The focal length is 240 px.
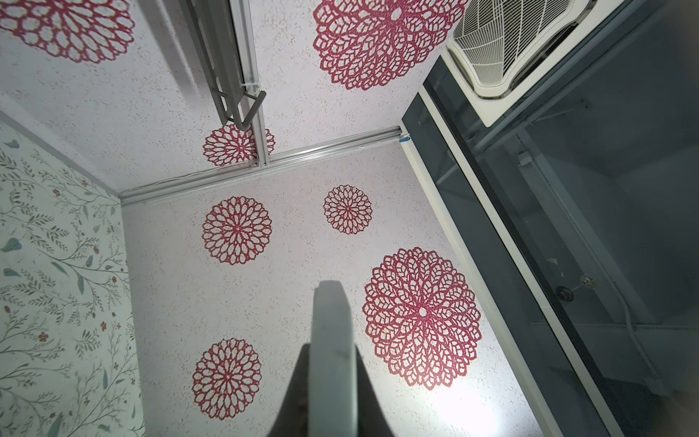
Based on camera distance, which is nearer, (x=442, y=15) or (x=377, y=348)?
(x=442, y=15)

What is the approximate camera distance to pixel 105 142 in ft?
1.85

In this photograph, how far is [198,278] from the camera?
0.71 m

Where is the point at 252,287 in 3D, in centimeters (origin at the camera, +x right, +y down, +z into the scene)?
(-22.5, 19.5, 72.0)

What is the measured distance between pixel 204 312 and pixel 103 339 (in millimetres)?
225

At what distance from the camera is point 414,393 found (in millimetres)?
685

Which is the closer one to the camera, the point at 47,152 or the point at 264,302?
the point at 47,152

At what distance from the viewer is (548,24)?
51.72 inches

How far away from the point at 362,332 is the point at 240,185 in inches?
22.87

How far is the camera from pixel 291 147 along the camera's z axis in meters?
0.83

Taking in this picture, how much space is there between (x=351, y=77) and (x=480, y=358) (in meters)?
0.85

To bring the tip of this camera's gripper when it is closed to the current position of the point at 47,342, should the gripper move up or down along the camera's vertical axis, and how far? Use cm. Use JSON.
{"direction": "down", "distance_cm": 12.8}

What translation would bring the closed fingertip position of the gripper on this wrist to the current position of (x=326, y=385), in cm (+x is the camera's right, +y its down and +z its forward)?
(0.0, -1.2, -3.4)

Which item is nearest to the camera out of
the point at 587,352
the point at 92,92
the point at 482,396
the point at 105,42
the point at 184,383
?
the point at 105,42

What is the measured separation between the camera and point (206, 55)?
377mm

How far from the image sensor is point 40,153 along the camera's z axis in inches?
17.86

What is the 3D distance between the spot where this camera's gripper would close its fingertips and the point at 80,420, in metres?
0.55

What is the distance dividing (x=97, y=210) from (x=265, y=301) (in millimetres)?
454

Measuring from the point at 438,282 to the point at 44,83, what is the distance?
3.348ft

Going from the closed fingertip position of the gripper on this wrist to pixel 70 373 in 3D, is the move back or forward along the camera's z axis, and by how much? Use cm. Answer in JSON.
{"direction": "forward", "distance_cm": 29.9}

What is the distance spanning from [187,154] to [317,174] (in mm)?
397

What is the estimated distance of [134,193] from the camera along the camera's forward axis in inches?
28.88

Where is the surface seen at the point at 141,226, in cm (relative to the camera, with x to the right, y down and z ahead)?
(-55.6, 2.7, 73.2)

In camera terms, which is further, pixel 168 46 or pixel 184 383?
pixel 184 383

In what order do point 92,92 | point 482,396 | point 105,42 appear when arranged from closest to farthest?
point 105,42 < point 92,92 < point 482,396

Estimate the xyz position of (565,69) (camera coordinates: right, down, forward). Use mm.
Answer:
(1326, -768, 1367)

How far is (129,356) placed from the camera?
539 mm
